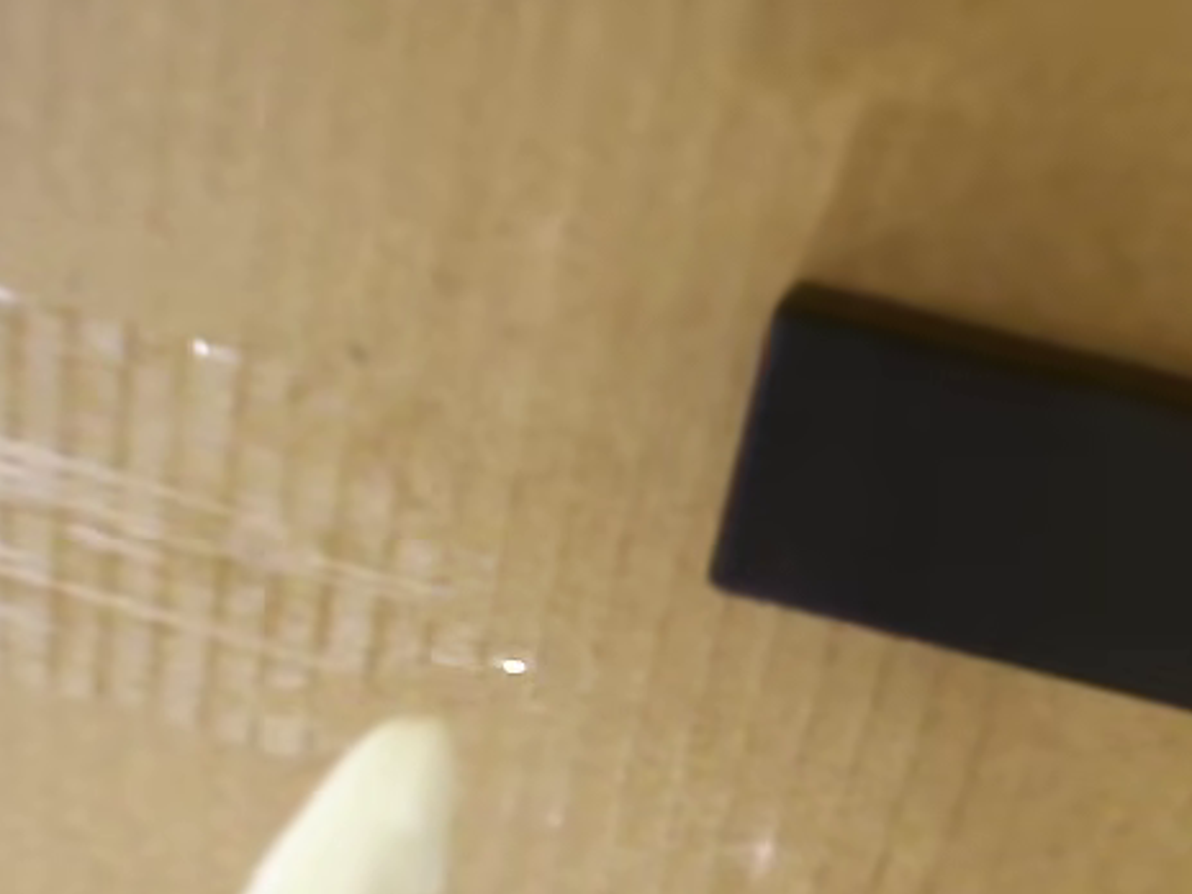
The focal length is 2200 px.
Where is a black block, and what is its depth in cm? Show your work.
Location: (951, 484)
Edges: (985, 656), (1063, 350)
Size in the image = sqrt((1063 - 985)^2 + (656 - 350)^2) = 316 px
True size ≈ 2.0 cm
Distance = focal length * true size / size in the image = 2200 * 2.0 / 316 = 13.9 cm
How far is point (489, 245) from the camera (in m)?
0.150
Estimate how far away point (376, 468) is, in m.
0.155
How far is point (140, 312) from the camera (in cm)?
15.3
